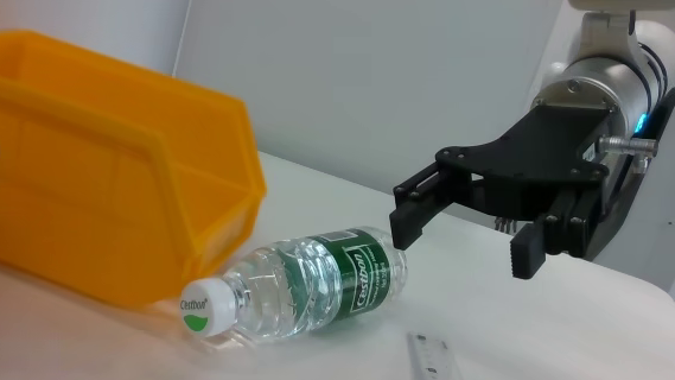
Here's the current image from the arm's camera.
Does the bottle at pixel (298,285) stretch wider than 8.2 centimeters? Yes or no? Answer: No
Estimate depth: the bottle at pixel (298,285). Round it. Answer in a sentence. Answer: From the viewpoint of this photo, the bottle at pixel (298,285) is 45 centimeters away.
